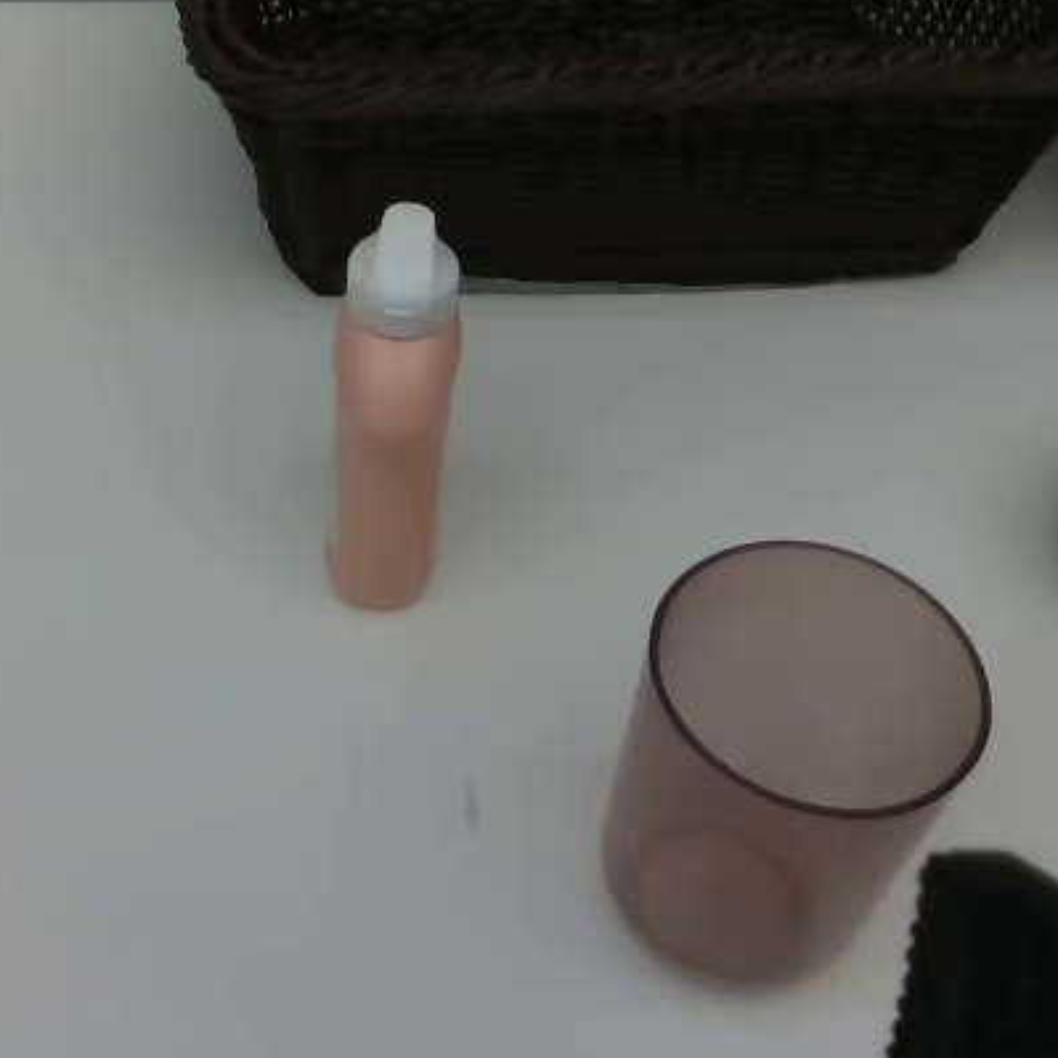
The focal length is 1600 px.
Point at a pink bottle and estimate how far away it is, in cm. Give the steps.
Pixel: (401, 327)
Edges: (337, 404), (448, 409)
Size in the image = √((448 - 337)² + (409 - 404)²) = 111 px
Real size ≈ 2.9 cm
Distance = focal length · real size / size in the image = 1600 · 2.9 / 111 = 41.8 cm
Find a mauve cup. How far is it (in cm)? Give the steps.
Pixel: (812, 711)
Edges: (639, 931), (896, 574)
Size in the image = √((896 - 639)² + (931 - 574)²) = 440 px
Real size ≈ 10.8 cm
Distance = focal length · real size / size in the image = 1600 · 10.8 / 440 = 39.3 cm
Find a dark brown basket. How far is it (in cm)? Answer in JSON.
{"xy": [629, 75], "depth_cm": 47.1}
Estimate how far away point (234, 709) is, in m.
0.448
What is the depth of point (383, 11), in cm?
65.1
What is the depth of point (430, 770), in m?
0.438
